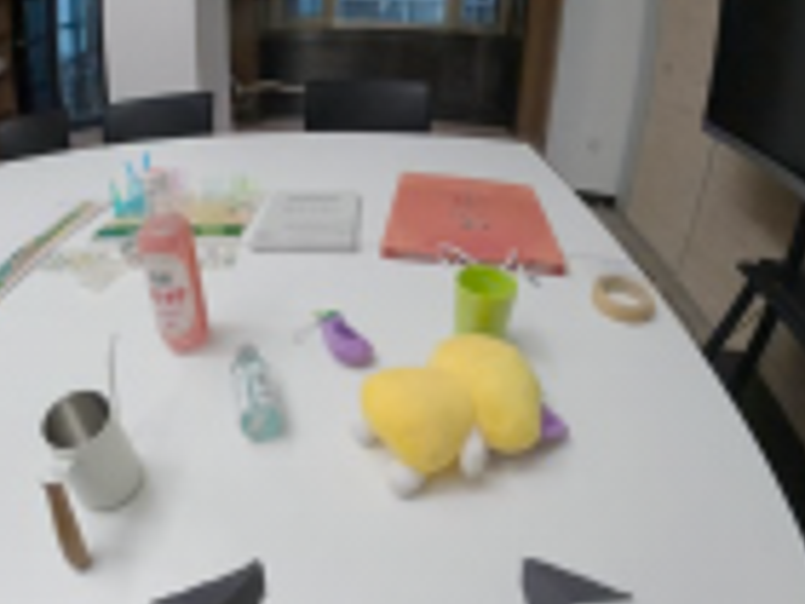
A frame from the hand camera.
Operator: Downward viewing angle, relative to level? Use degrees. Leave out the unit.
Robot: 33
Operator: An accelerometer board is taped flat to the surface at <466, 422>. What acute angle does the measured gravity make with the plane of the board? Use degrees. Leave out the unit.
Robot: 36
